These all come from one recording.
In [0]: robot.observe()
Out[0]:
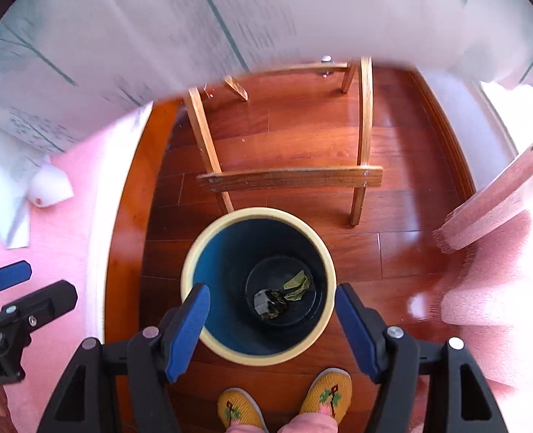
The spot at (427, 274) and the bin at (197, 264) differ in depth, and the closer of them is the bin at (197, 264).
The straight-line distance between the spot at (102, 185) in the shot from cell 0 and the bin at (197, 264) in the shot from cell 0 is 0.25m.
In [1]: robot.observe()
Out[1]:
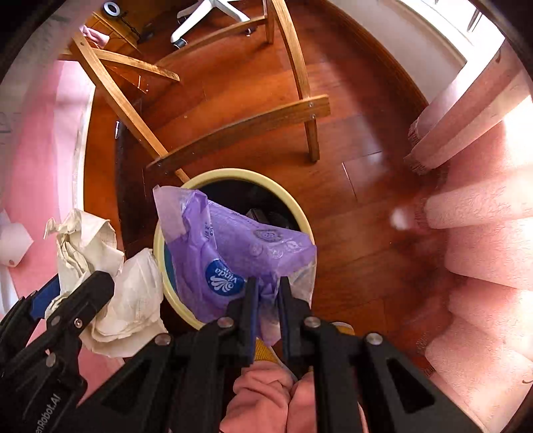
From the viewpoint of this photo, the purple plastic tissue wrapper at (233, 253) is 0.13m away.
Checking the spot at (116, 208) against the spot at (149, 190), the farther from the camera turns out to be the spot at (149, 190).
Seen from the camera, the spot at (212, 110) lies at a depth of 0.55m.
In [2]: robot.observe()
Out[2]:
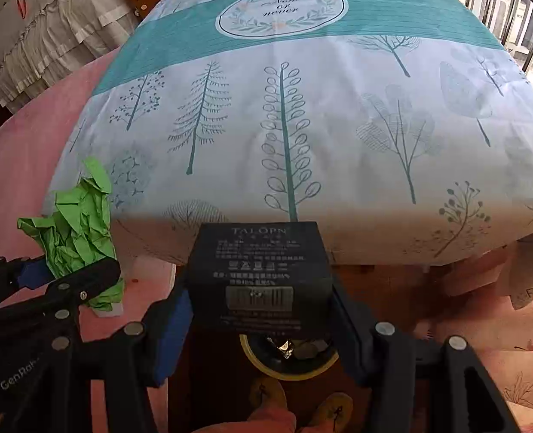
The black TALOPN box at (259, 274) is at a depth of 0.10m.
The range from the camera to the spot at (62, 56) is 1.02m.
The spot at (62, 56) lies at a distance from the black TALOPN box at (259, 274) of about 1.84m.
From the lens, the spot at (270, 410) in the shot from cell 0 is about 0.44m away.
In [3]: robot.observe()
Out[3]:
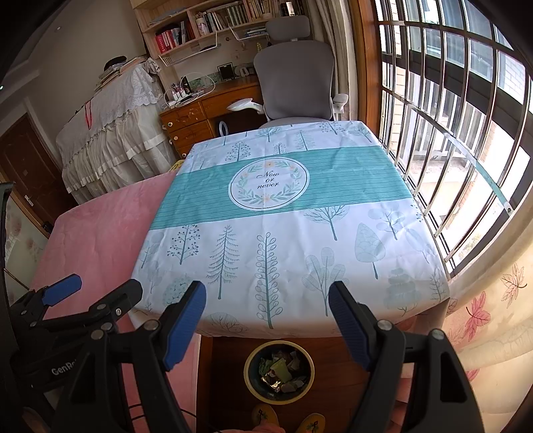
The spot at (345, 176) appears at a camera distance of 0.45m.
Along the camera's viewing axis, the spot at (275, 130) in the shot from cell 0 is 0.72m out.
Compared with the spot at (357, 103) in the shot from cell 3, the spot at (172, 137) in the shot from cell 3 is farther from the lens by 0.40m.
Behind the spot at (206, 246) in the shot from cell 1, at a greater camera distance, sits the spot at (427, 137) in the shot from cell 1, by 0.16m.
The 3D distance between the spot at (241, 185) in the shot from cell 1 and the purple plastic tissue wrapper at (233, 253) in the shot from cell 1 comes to 0.18m.
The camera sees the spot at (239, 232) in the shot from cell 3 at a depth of 0.41m.
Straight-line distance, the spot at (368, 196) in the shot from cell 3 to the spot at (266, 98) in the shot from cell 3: 1.00m.
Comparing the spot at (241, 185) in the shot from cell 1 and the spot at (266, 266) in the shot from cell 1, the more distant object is the spot at (241, 185) in the shot from cell 1.
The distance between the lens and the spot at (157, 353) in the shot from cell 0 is 0.07m.
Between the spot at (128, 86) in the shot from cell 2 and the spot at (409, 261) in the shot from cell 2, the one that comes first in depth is the spot at (409, 261) in the shot from cell 2.
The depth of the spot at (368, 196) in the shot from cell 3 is 0.40m.
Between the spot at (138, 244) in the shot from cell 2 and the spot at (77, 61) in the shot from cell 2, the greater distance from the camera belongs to the spot at (77, 61) in the shot from cell 2.
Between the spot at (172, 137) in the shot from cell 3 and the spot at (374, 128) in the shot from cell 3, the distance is 1.41m.
